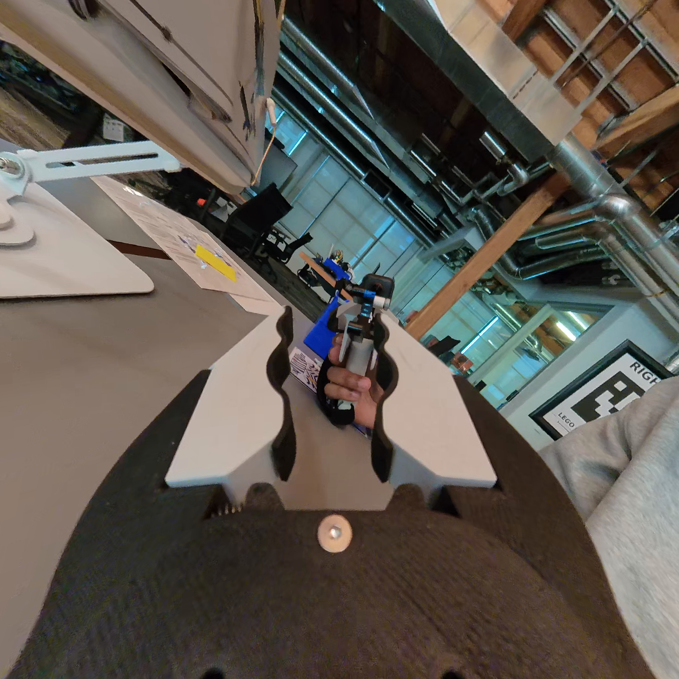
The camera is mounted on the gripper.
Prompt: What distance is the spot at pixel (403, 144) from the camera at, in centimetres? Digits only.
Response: 426.9

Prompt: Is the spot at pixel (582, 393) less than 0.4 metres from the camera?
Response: no

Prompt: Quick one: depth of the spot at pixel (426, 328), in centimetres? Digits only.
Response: 298.9

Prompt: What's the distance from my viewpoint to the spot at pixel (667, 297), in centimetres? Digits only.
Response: 232.7

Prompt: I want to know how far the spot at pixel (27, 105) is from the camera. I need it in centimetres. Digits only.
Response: 278.5

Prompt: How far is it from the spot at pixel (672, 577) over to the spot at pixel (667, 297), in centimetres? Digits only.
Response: 321.1

